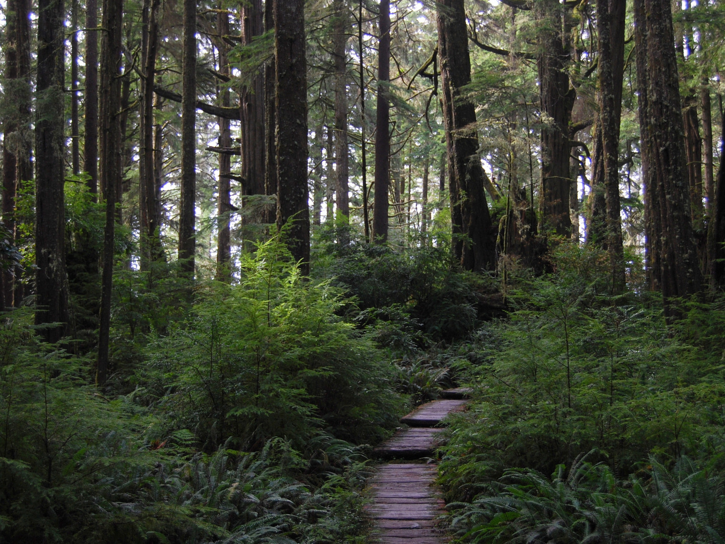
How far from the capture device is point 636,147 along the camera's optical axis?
3205 cm

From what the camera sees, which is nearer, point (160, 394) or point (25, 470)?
point (25, 470)

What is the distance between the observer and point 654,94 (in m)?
9.58

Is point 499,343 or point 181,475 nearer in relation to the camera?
point 181,475

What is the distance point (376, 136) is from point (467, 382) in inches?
449

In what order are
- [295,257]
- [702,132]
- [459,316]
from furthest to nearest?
1. [702,132]
2. [459,316]
3. [295,257]

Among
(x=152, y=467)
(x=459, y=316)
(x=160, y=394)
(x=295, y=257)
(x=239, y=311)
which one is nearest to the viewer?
(x=152, y=467)

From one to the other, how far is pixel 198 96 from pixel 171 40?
2.22 metres

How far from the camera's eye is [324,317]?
6.49 metres

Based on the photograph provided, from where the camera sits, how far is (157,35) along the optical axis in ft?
51.7

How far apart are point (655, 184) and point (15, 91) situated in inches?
549

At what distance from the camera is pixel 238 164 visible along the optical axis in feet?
111

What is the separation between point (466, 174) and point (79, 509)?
42.5 feet

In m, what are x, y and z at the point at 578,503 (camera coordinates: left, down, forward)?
(-1.38, 1.48, 3.43)

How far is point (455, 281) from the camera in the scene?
1283 cm

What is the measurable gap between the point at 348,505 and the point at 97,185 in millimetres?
25132

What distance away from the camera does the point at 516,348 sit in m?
5.49

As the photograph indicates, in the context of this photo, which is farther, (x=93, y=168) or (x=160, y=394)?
(x=93, y=168)

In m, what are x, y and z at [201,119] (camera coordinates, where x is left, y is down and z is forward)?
(8.83, -8.36, 30.00)

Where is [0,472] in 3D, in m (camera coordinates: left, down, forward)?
(2.19, 1.22, 3.34)

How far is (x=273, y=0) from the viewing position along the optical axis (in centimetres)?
1028

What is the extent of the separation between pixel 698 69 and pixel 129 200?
22854 millimetres

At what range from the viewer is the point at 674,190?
9.37m
